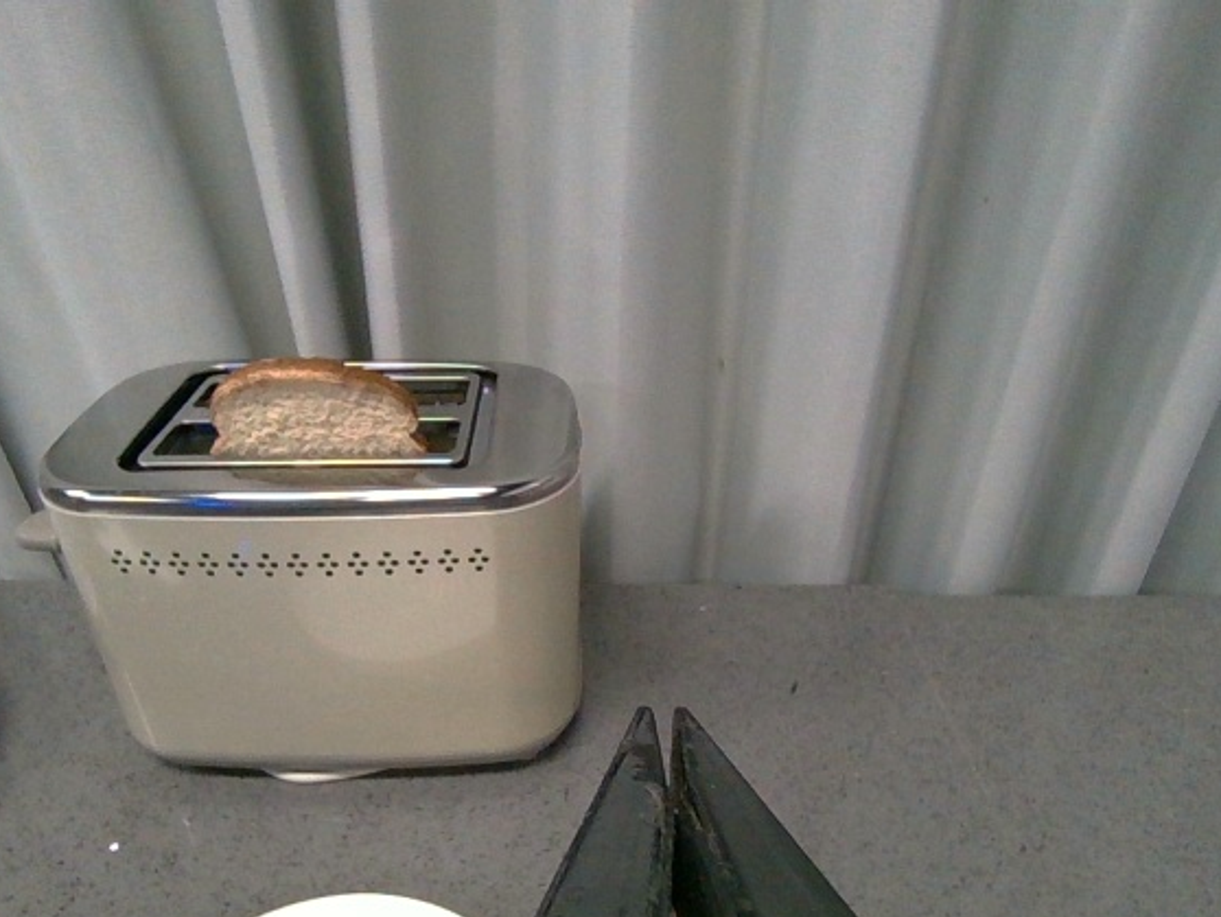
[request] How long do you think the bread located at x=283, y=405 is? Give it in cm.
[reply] Roughly 9.0 centimeters
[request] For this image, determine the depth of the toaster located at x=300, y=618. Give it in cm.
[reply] Roughly 40.2 centimeters
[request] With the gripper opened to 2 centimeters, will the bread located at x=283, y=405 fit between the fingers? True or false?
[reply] False
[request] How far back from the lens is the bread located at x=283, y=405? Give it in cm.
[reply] Roughly 38.4 centimeters
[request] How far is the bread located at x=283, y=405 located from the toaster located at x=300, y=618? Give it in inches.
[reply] Roughly 3.8 inches
